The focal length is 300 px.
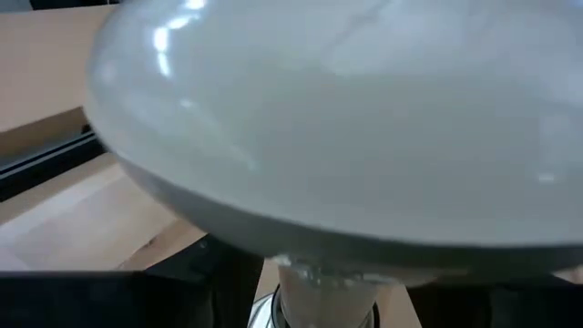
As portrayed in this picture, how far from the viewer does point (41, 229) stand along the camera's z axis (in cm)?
21.8

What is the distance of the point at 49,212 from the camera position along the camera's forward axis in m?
0.233

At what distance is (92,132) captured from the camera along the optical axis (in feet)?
1.027

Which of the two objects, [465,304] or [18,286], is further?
[465,304]

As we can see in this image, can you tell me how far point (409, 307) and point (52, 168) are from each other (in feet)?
1.054

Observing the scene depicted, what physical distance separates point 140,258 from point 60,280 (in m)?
0.191

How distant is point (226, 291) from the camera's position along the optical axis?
0.067 meters

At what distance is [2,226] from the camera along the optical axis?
218mm

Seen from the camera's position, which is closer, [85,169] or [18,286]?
[18,286]

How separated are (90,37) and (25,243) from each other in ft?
1.879

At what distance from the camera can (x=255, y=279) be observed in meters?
0.090

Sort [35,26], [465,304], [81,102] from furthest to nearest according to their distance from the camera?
[35,26], [81,102], [465,304]

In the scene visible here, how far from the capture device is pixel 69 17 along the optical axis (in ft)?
2.494

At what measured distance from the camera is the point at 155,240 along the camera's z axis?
8.55 inches

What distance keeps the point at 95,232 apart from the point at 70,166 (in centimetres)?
10.2

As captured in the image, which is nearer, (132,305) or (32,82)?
(132,305)

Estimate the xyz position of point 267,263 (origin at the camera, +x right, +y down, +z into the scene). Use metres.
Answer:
(-0.019, 0.068, 0.209)

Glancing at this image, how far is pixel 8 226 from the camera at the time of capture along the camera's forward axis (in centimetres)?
21.9

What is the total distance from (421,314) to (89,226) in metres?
0.239

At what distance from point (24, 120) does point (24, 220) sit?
0.520ft

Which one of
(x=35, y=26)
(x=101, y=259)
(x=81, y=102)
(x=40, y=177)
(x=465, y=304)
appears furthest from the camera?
(x=35, y=26)

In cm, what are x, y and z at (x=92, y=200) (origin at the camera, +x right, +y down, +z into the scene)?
(-17.0, 2.8, 24.7)

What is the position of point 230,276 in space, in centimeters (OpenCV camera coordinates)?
(-1.5, 2.6, 6.9)
